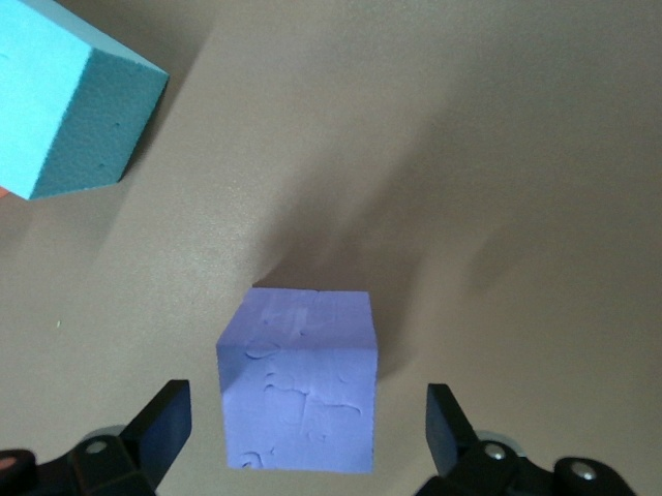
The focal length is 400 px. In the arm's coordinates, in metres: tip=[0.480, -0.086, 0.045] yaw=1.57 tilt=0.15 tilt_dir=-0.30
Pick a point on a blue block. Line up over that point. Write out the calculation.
Blue block: pixel (79, 95)
Going straight down, the gripper lands at: (309, 403)
Error right in the image ≈ -0.074 m
Error up in the image ≈ 0.120 m
Image right, in the arm's axes = (cos(yaw), sin(yaw)) = (cos(1.57), sin(1.57)) = (0.001, 1.000)
Image up, in the arm's axes = (-sin(yaw), cos(yaw)) = (-1.000, 0.001)
Move = error right × image right + error up × image up = -0.074 × (0.001, 1.000) + 0.120 × (-1.000, 0.001) = (-0.120, -0.074) m
Goal = tip + move = (0.480, -0.086) + (-0.120, -0.074) = (0.360, -0.160) m
Length of the move = √((-0.120)² + (-0.074)²) = 0.141 m
Lined up before the move (within 0.02 m)? 0.141 ≥ 0.02, so no
